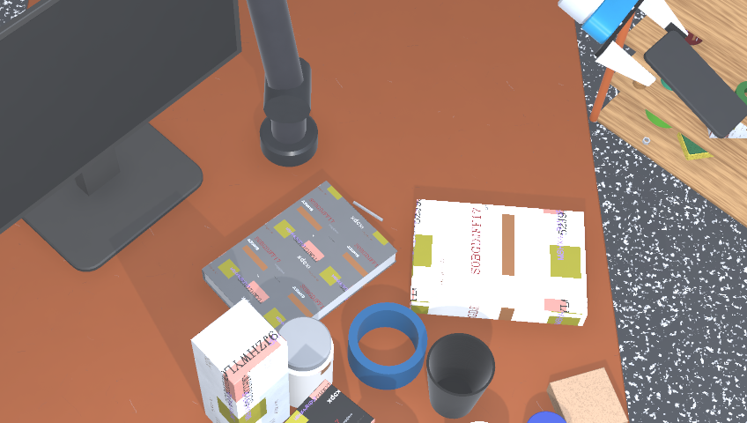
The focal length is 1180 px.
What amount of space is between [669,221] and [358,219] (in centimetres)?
133.0

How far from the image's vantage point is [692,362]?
2511 millimetres

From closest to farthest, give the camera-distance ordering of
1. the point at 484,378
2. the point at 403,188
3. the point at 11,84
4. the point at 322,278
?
the point at 11,84, the point at 484,378, the point at 322,278, the point at 403,188

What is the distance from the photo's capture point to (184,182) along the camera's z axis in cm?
160.2

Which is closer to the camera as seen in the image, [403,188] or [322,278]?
[322,278]

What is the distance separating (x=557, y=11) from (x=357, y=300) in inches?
23.26

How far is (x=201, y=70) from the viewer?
5.188 feet

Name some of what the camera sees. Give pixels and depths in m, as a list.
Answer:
- monitor [92, 105]: 1.442 m
- phone [696, 84]: 1.500 m

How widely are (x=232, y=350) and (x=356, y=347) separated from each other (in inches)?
9.06

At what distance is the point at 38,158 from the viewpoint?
1.424 meters

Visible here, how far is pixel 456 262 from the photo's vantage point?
5.018 feet

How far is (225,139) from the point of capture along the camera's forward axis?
65.13 inches

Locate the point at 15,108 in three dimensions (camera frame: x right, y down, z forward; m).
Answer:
(-0.405, -0.116, 1.331)

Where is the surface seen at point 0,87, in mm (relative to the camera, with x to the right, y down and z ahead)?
(-408, -135, 1288)

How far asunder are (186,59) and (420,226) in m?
0.376

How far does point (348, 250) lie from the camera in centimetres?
153.6

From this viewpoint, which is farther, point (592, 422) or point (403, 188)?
point (403, 188)

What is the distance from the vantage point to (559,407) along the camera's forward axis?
56.68 inches
